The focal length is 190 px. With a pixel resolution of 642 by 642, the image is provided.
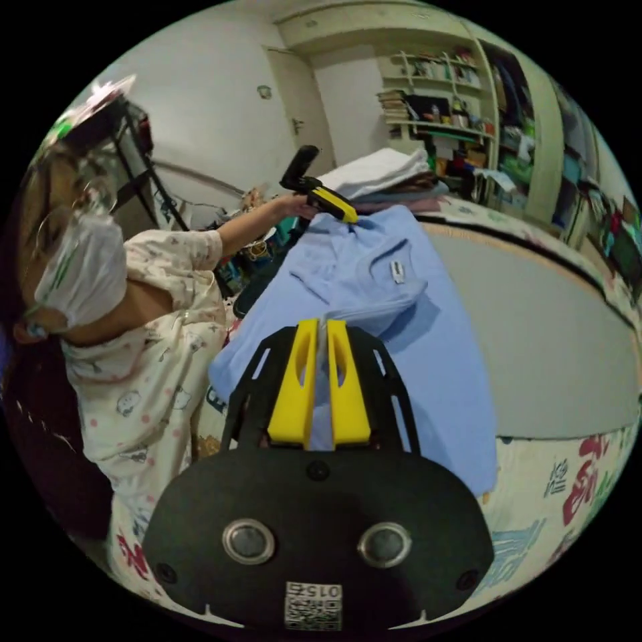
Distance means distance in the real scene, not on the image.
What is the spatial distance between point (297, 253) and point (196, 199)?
177.1 cm

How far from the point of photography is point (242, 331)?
0.449 metres

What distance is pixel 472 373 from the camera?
0.914ft

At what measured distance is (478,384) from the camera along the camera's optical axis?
0.868ft

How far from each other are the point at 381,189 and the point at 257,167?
7.083ft

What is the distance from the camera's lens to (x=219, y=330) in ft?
1.485

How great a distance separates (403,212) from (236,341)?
2.332 ft

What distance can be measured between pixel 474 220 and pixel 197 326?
1202mm

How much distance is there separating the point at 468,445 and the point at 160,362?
60.1cm

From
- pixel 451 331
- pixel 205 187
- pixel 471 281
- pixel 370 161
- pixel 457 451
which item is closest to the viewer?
pixel 457 451

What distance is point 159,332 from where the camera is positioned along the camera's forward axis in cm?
34.5

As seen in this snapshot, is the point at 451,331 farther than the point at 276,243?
No

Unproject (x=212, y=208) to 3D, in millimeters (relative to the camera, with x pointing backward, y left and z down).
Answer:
(-1555, 1105, -1223)

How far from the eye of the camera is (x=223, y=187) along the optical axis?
161.0 cm

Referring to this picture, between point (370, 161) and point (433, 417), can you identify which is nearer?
point (433, 417)

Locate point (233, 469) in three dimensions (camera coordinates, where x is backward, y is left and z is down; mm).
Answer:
(-44, 26, 43)

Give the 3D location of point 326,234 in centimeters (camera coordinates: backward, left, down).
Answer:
(-62.6, -2.7, -32.6)

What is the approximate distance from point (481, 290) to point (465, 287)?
2.19 inches

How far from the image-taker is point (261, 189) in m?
1.797

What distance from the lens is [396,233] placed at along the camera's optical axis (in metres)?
0.543

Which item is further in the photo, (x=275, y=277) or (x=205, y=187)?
(x=205, y=187)

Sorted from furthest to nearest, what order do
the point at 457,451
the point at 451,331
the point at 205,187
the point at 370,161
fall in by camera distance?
the point at 205,187, the point at 370,161, the point at 451,331, the point at 457,451

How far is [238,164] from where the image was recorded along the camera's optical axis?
1.626 metres
